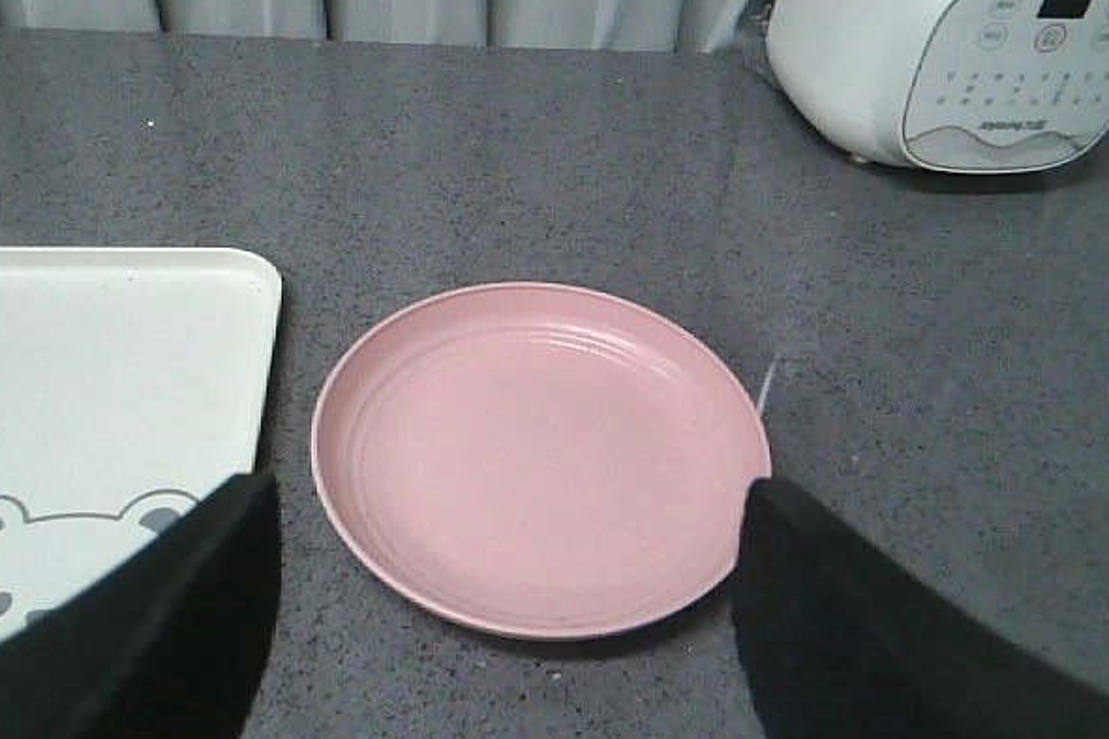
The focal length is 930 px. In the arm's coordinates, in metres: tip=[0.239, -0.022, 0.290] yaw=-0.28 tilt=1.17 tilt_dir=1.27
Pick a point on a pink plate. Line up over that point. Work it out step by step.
Pink plate: pixel (539, 458)
Spot straight below the gripper: below the picture
Error right in the picture ≈ 0.026 m
Error up in the picture ≈ 0.193 m
Picture right, in the arm's axes = (cos(yaw), sin(yaw)) = (cos(-0.28), sin(-0.28)) = (0.961, -0.276)
Picture up, in the arm's axes = (-sin(yaw), cos(yaw)) = (0.276, 0.961)
Move = error right · picture right + error up · picture up = 0.026 · (0.961, -0.276) + 0.193 · (0.276, 0.961) = (0.078, 0.178) m
Goal = tip + move = (0.239, -0.022) + (0.078, 0.178) = (0.317, 0.156) m
Distance to move = √(0.078² + 0.178²) = 0.194 m
Lined up before the move (within 0.02 m)? 0.194 ≥ 0.02, so no
